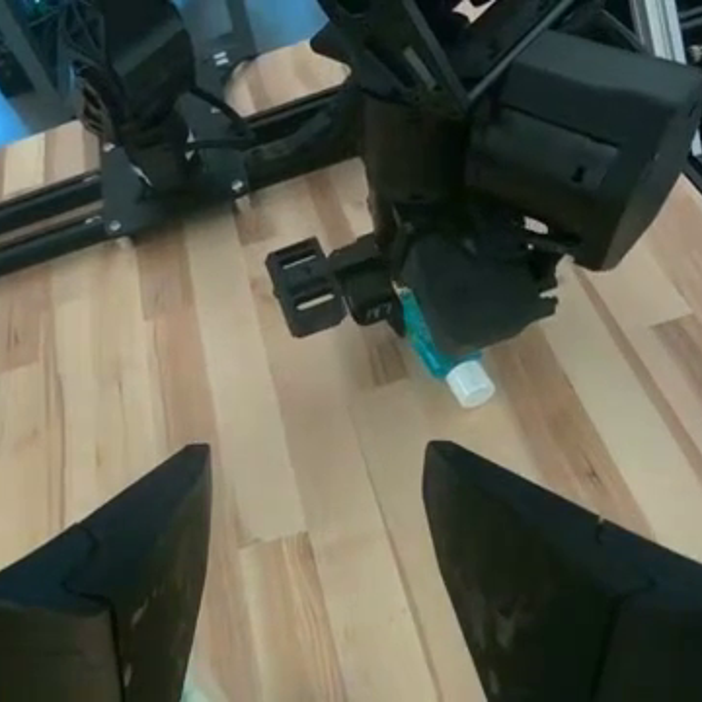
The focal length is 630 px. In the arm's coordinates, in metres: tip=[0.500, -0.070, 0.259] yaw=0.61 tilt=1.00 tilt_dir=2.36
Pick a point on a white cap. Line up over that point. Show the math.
White cap: pixel (472, 389)
Spot straight below the gripper: (430, 690)
Offset right in the picture ≈ 0.050 m
Offset up in the picture ≈ 0.158 m
Picture right, in the arm's axes = (cos(yaw), sin(yaw)) = (cos(0.61), sin(0.61)) = (0.820, 0.573)
Picture up, in the arm's axes = (-sin(yaw), cos(yaw)) = (-0.573, 0.820)
Move = offset right × picture right + offset up × picture up = 0.050 × (0.820, 0.573) + 0.158 × (-0.573, 0.820) = (-0.050, 0.158) m
New position = tip + move = (0.500, -0.070) + (-0.050, 0.158) = (0.450, 0.088) m
Length of the move = √((-0.050)² + 0.158²) = 0.166 m
Lined up already (within 0.02 m)? 0.166 ≥ 0.02, so no
